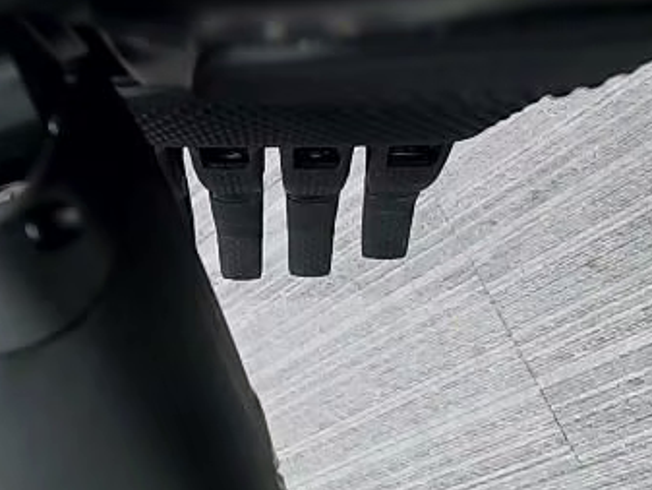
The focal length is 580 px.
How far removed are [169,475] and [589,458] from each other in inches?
24.43

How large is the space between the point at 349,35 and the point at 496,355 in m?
0.63

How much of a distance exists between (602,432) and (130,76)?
0.63m

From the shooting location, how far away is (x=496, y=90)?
0.07 metres

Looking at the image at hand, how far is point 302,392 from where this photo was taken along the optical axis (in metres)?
0.76

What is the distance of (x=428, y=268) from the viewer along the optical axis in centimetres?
70.1

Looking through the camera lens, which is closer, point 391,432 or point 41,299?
point 41,299

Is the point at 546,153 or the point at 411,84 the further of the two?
the point at 546,153

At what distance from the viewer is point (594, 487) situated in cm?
57.5

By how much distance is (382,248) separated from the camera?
0.16m

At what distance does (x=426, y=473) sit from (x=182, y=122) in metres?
0.66

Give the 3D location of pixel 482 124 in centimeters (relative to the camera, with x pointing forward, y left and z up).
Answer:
(8.8, -2.2, 1.7)

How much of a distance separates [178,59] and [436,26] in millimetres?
25

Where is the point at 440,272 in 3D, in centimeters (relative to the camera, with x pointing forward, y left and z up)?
(69.3, -13.1, -3.2)

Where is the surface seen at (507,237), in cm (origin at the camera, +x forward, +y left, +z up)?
(66.3, -19.8, 0.8)

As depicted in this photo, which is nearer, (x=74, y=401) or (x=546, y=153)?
(x=74, y=401)

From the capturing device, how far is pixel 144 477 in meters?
0.06

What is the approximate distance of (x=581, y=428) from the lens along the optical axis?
0.59 meters

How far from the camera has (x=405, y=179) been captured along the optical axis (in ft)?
0.44

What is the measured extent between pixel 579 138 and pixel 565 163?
0.091 feet

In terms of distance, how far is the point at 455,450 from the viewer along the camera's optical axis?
0.65 m
